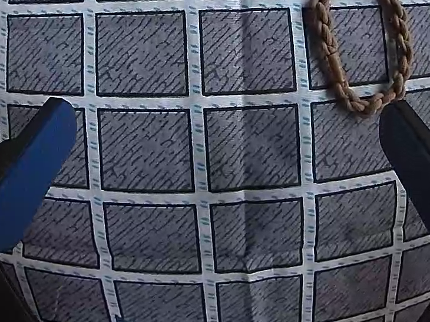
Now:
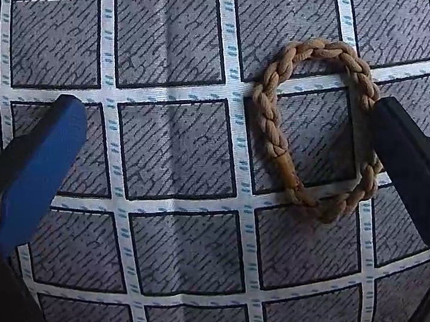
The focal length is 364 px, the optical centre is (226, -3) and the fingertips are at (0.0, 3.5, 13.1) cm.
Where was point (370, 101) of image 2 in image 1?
[400, 20]
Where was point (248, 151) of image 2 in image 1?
[305, 52]
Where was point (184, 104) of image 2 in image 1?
[254, 11]
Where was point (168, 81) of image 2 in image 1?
out of view
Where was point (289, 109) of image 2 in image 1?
[337, 19]
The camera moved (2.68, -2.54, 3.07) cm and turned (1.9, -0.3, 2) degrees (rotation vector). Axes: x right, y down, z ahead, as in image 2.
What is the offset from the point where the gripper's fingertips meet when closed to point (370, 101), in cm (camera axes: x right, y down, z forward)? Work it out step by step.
In image 1: (400, 20)
Lens distortion: too large to triangulate
Estimated depth ≈ 11.7 cm
Right of the camera ≈ 5.1 cm
Down from the camera ≈ 3.7 cm
From the fingertips = (right, down, depth) - fingertips = (5.1, 3.7, 11.7) - (0.0, 3.5, 13.1) = (5.1, 0.2, -1.4) cm
If I closed now, would that point be between the fingertips? no
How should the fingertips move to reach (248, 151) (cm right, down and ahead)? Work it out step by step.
In image 1: (305, 52)
Lens distortion: too large to triangulate
Estimated depth ≈ 11.4 cm
Right of the camera ≈ 0.7 cm
Down from the camera ≈ 5.2 cm
From the fingertips = (right, down, depth) - fingertips = (0.7, 5.2, 11.4) - (0.0, 3.5, 13.1) = (0.7, 1.7, -1.7) cm
If I closed now, would that point be between the fingertips? maybe
